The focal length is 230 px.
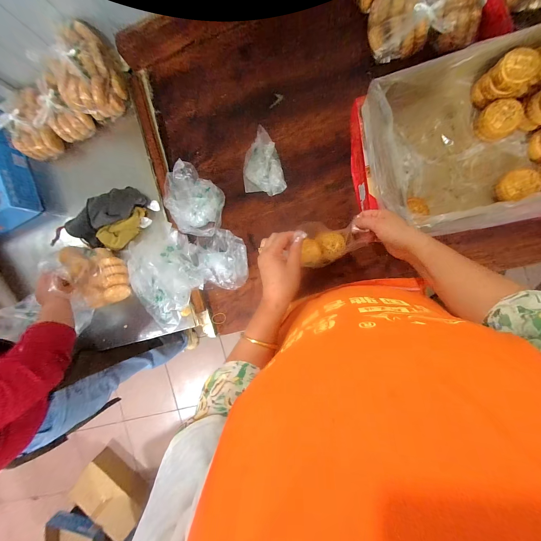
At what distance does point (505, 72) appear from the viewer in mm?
432

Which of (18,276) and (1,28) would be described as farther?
(18,276)

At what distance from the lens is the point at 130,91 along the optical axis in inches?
26.65

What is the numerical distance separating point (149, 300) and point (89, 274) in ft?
0.606

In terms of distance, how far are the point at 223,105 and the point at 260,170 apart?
229 mm

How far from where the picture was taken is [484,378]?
149 millimetres

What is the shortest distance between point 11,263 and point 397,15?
130.1 centimetres

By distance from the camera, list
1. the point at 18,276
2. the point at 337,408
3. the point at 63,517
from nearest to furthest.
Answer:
the point at 337,408 → the point at 18,276 → the point at 63,517

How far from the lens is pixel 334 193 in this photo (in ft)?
2.115

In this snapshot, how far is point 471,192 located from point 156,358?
1198 mm

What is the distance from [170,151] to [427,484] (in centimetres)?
83.2

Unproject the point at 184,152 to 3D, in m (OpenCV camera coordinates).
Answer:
(-0.254, -0.351, 0.693)

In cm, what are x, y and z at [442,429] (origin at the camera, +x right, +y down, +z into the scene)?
(10.1, 9.3, 13.7)

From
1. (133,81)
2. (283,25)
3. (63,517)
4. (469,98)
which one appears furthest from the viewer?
(63,517)

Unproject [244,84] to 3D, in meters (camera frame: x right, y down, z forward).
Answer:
(-0.072, -0.519, 0.653)

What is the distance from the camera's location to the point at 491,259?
0.592 meters

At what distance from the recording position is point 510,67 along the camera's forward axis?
0.425 metres

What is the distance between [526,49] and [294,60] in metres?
0.470

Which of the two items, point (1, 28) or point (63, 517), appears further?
point (63, 517)

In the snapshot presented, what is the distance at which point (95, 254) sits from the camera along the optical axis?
2.212ft

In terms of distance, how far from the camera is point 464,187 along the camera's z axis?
510mm

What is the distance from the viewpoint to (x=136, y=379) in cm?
167.4
